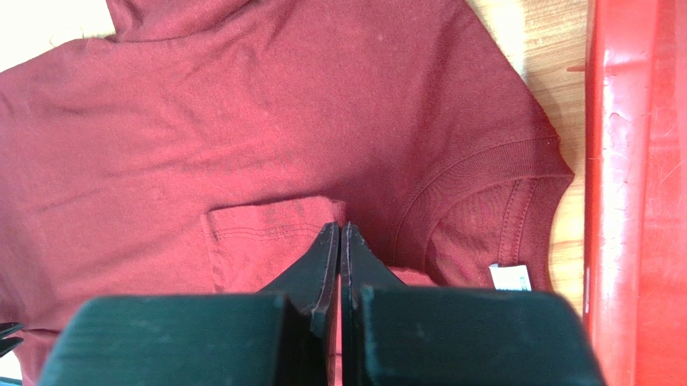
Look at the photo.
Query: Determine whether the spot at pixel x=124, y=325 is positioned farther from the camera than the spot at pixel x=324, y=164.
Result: Nope
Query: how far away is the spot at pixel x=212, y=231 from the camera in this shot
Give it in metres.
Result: ~0.279 m
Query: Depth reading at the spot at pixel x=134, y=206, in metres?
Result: ~0.304 m
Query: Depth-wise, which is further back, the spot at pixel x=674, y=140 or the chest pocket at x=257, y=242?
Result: The chest pocket at x=257, y=242
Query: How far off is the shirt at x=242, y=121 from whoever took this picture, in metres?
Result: ~0.239 m
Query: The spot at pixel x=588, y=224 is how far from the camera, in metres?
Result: ~0.119 m
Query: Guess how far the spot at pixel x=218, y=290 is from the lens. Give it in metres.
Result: ~0.295 m
